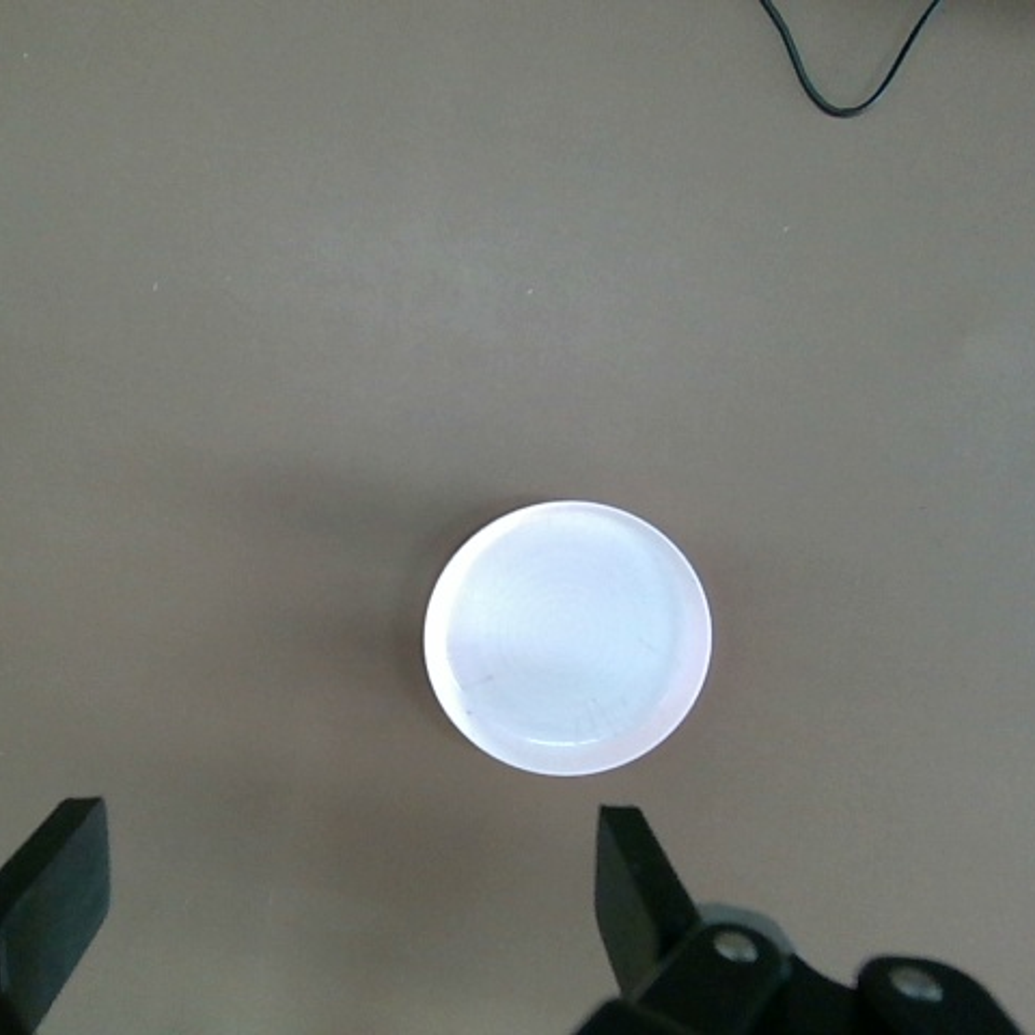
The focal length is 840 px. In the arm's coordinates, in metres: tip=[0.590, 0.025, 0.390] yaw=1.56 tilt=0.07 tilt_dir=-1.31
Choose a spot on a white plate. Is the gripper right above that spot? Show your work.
White plate: pixel (570, 619)
Where the gripper would land: (434, 530)
Error right in the picture ~ 0.090 m
Error up in the picture ~ -0.060 m
Picture right, in the arm's axes = (cos(yaw), sin(yaw)) = (cos(1.56), sin(1.56)) = (0.011, 1.000)
Picture up, in the arm's axes = (-sin(yaw), cos(yaw)) = (-1.000, 0.011)
Move = error right * picture right + error up * picture up = 0.090 * (0.011, 1.000) + (-0.060) * (-1.000, 0.011) = (0.061, 0.089) m
Goal = tip + move = (0.590, 0.025) + (0.061, 0.089) = (0.651, 0.114) m
Distance to move = sqrt(0.061**2 + 0.089**2) = 0.108 m
Lined up (within 0.02 m)? 0.108 >= 0.02, so no
